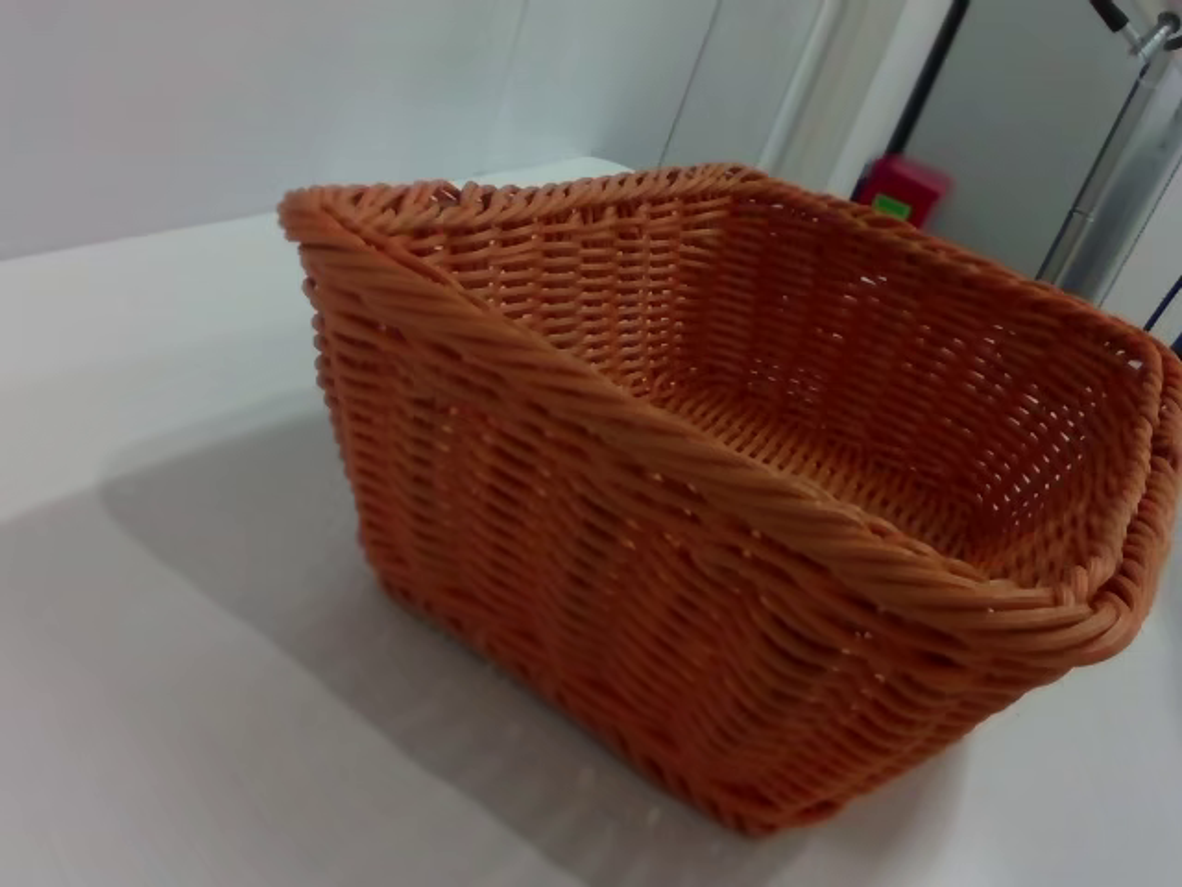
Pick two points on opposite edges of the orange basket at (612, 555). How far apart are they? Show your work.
True size ~ 19.8 cm
Edges: (313, 307), (1115, 654)
Size in pixels = sqrt((1115 - 313)**2 + (654 - 307)**2) = 874 px
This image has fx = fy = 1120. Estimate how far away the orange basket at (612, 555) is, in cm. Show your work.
Depth = focal length * true size / size in pixels = 1120 * 19.8 / 874 = 25.4 cm
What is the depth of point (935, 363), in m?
0.487
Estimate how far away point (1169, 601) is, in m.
0.527
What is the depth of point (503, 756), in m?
0.302
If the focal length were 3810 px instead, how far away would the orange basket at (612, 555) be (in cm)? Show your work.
Depth = focal length * true size / size in pixels = 3810 * 19.8 / 874 = 86.3 cm
